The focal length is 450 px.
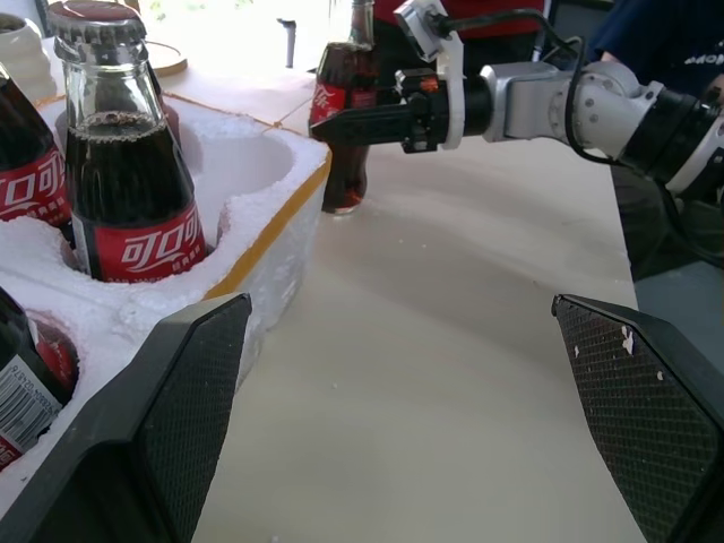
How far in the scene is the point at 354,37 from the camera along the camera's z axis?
0.327 meters

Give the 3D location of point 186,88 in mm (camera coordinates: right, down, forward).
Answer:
(-231, -243, 583)

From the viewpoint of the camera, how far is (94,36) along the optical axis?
0.143 metres

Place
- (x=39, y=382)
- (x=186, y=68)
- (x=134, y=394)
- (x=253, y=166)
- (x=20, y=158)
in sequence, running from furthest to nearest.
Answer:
(x=186, y=68)
(x=253, y=166)
(x=20, y=158)
(x=39, y=382)
(x=134, y=394)

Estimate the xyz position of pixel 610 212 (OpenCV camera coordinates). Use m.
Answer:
(0.268, -0.066, 0.478)

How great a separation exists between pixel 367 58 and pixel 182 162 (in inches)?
8.02

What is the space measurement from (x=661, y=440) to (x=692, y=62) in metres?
1.104

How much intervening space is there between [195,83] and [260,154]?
1.325 ft

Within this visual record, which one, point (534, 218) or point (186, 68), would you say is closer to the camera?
point (534, 218)

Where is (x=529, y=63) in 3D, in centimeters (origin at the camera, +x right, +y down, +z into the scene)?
(13.1, -16.4, 34.5)

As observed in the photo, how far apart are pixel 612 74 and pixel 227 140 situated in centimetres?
27.3

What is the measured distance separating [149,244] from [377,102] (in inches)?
9.46

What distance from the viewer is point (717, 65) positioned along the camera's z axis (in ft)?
2.821

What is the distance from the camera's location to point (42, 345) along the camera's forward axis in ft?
0.450

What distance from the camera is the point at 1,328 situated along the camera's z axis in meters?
0.124

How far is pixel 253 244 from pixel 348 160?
0.635 ft

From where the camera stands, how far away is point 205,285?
17.4 centimetres

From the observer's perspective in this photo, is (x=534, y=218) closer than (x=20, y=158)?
No

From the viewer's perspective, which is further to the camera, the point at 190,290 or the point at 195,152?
the point at 195,152

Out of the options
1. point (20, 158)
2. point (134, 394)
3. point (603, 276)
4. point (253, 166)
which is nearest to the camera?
point (134, 394)

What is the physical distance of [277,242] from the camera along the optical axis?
0.225 meters

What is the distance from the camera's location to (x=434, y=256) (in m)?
0.376

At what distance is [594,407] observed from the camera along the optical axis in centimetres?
8.6
